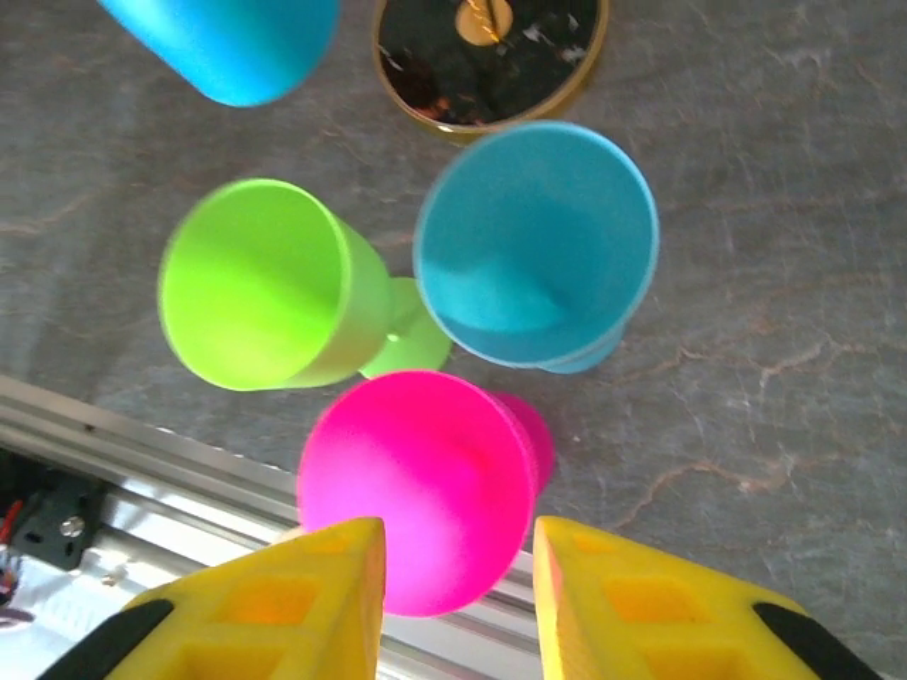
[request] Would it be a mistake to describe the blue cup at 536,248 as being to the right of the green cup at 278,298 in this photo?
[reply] no
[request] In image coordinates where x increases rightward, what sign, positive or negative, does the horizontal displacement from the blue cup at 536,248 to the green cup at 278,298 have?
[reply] negative
